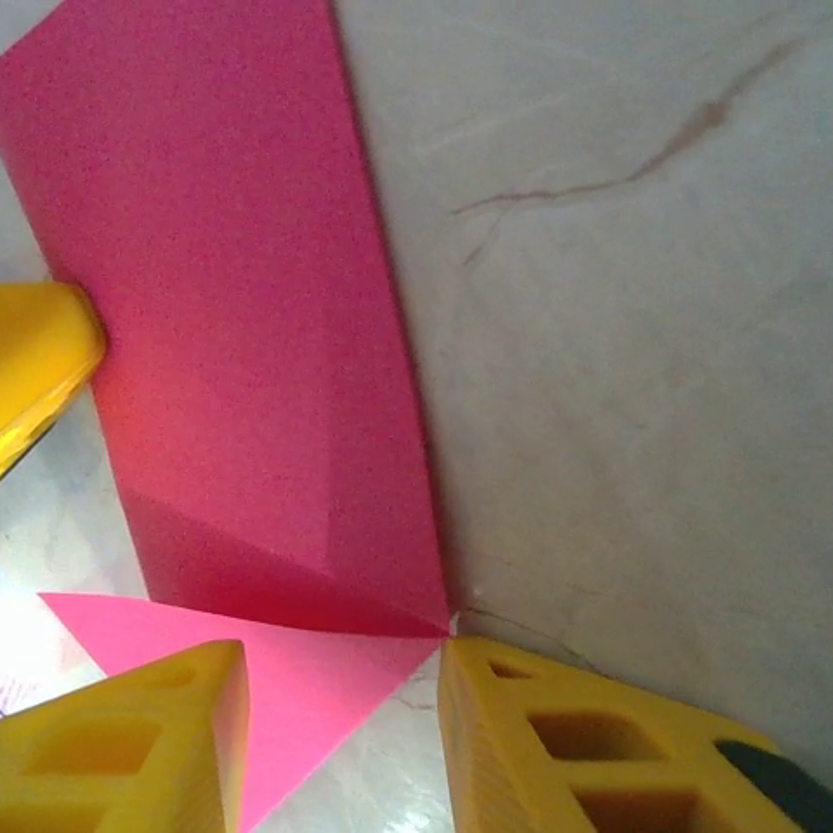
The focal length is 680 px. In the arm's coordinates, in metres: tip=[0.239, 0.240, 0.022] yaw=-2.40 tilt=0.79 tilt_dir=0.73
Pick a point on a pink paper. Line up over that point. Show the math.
Pink paper: at (316, 684)
Spot straight below the gripper: (391, 636)
Gap right in the image ≈ -0.017 m
Gap up in the image ≈ -0.023 m
Image right, in the arm's axes = (cos(yaw), sin(yaw)) = (cos(-2.40), sin(-2.40)) = (-0.737, -0.675)
Image up, in the arm's axes = (-sin(yaw), cos(yaw)) = (0.675, -0.737)
Move = gap right · image right + gap up · image up = -0.017 · (-0.737, -0.675) + (-0.023) · (0.675, -0.737) = (-0.003, 0.028) m
Goal = tip + move = (0.239, 0.240) + (-0.003, 0.028) = (0.236, 0.268) m
Distance to move = √((-0.003)² + 0.028²) = 0.028 m
Lined up to begin with (within 0.02 m)? 0.028 ≥ 0.02, so no
